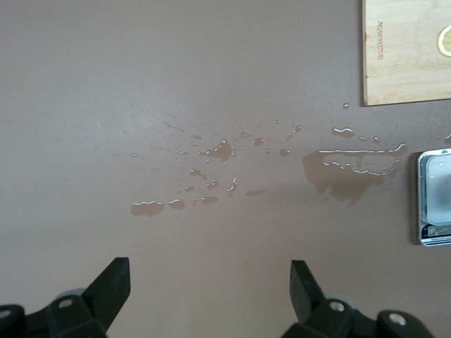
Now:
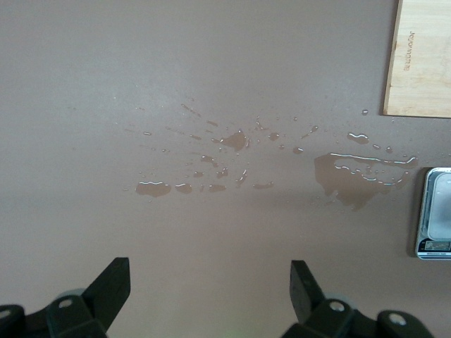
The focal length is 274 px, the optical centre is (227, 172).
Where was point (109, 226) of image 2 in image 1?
[109, 251]
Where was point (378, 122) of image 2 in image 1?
[360, 114]
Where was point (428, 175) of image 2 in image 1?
[419, 160]
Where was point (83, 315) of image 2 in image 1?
on the gripper
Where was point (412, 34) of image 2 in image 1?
[380, 23]
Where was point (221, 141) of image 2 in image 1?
[207, 153]
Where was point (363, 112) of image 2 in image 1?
[345, 106]
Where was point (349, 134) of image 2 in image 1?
[333, 129]
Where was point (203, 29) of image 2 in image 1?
[174, 47]
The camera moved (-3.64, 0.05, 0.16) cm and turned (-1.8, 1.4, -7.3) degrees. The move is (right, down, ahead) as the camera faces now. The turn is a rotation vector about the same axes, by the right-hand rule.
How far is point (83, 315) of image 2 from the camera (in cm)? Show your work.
Same point in image 1: it moves with the camera, so can't triangulate
Depth ≈ 9.8 cm
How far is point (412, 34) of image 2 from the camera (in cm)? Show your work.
Same point in image 1: (380, 23)
Lens distortion: small
Without the rotation = (380, 23) rotated by (1.8, -1.4, 7.3) degrees = (392, 34)
Disparity in x = 392 − 412 = -20 px
Pixels from centre = 392 − 227 = 165 px
Depth = (focal length × move right − pixels from centre × move ahead) / disparity = (274 × (-3.64) − 165 × 0.16) / (-20) = (-997.36 − 26.4) / (-20) = -1023.76 / (-20) = 51.2 cm
